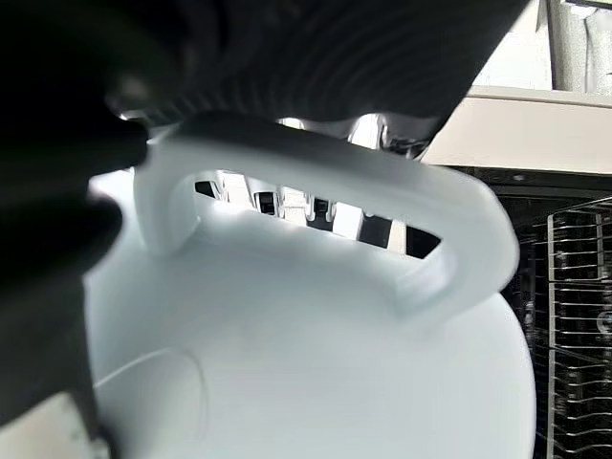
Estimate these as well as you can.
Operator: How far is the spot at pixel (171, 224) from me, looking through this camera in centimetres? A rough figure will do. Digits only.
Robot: 9
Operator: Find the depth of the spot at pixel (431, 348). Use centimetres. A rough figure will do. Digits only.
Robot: 10
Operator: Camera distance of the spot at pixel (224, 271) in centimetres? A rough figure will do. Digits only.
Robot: 9
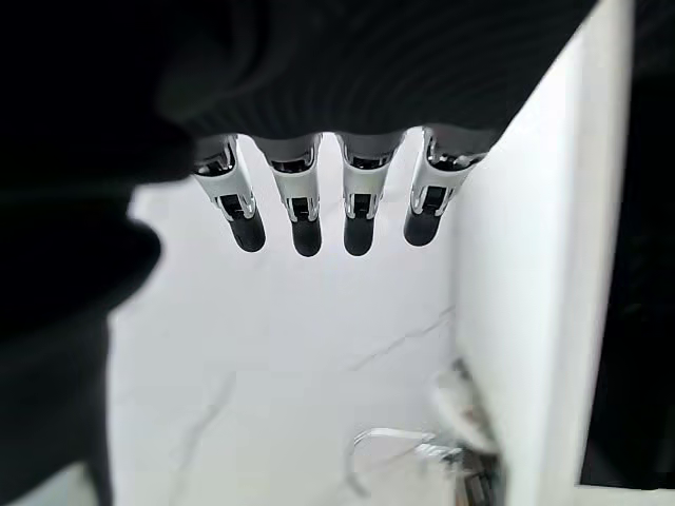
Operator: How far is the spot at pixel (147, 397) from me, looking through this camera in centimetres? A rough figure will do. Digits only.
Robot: 70
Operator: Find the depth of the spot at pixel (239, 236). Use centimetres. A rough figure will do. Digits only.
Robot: 17
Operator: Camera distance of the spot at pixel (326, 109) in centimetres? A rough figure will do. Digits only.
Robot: 5
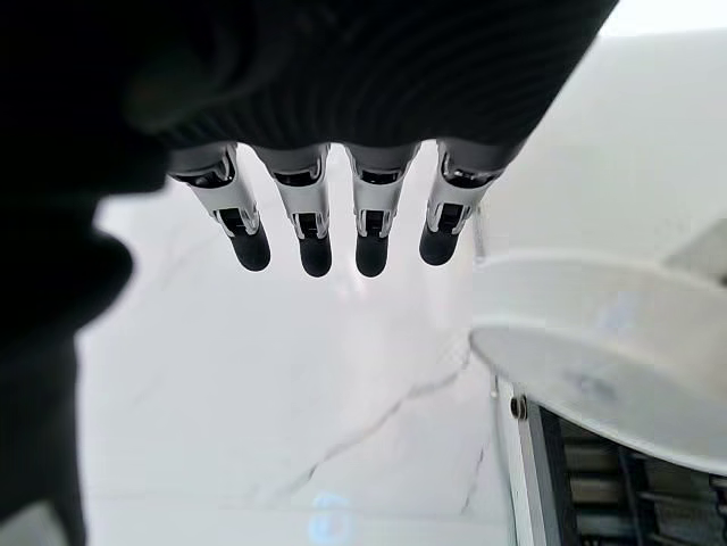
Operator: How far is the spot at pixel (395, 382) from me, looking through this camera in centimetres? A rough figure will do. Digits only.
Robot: 51
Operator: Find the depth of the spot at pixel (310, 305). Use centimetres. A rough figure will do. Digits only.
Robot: 56
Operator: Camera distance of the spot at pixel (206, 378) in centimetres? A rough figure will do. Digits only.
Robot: 54
